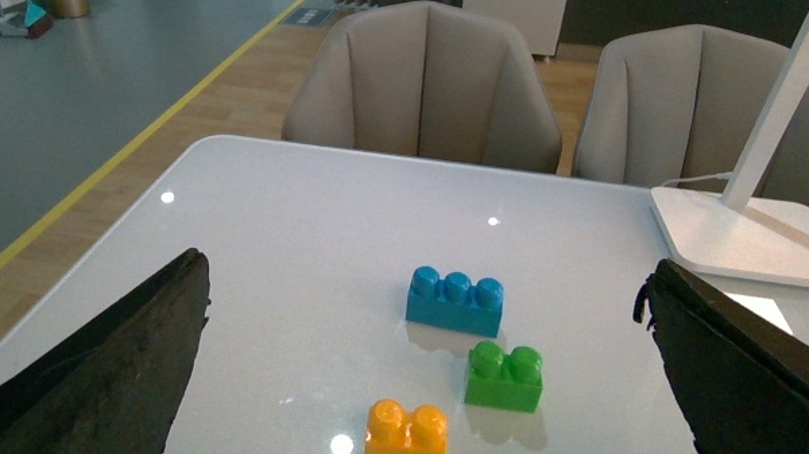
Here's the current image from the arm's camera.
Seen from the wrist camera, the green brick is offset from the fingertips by 100 millimetres right.
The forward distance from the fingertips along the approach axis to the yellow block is 165 millimetres.
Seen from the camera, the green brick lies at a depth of 451 millimetres.
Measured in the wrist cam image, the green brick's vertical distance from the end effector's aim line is 317 millimetres down.
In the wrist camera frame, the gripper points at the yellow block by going down.
